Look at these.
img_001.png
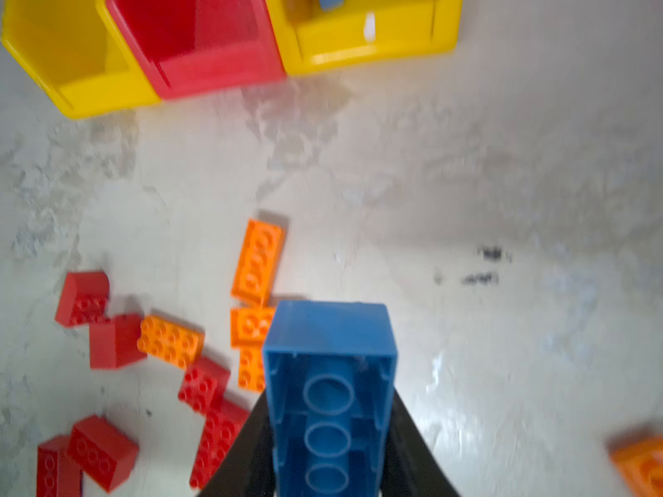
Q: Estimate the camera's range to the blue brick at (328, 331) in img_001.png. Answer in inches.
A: 2.7 in
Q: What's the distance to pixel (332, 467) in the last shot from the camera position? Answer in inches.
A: 3.2 in
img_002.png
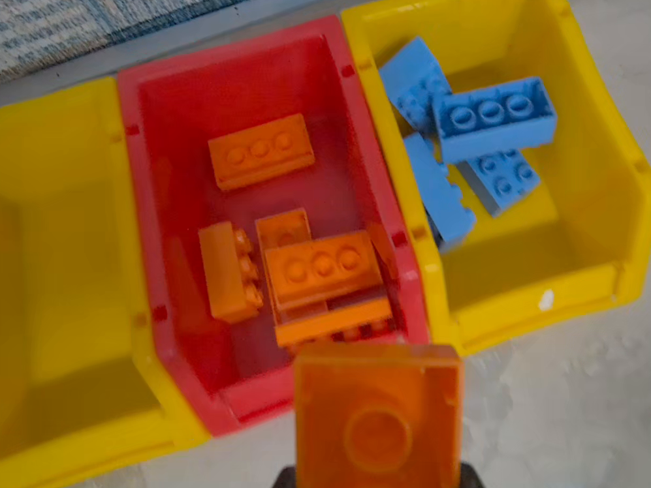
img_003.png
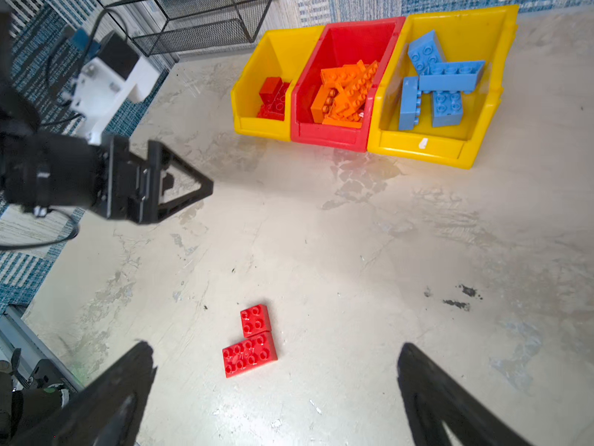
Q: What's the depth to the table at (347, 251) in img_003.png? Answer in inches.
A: 13.3 in
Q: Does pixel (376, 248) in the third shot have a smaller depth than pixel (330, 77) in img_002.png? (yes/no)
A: no
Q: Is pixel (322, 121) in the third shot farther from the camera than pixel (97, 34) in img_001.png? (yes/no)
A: yes
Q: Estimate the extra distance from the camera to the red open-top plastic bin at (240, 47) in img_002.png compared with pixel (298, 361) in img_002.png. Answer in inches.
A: 6.0 in
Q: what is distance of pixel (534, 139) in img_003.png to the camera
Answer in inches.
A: 12.8 in
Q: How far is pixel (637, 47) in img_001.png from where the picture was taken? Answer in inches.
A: 7.1 in
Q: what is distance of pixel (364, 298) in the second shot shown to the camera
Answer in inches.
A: 10.1 in
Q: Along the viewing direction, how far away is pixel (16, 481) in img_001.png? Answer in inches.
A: 12.6 in
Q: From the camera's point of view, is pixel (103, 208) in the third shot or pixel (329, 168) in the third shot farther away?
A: pixel (329, 168) in the third shot
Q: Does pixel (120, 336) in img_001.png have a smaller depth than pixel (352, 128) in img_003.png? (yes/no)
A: yes
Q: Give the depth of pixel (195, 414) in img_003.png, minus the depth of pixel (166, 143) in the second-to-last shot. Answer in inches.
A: 2.4 in
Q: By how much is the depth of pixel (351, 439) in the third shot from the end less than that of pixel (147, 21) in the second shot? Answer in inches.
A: 11.0 in
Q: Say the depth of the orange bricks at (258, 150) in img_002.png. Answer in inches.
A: 11.3 in
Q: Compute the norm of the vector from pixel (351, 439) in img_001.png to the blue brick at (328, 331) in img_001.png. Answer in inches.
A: 1.2 in
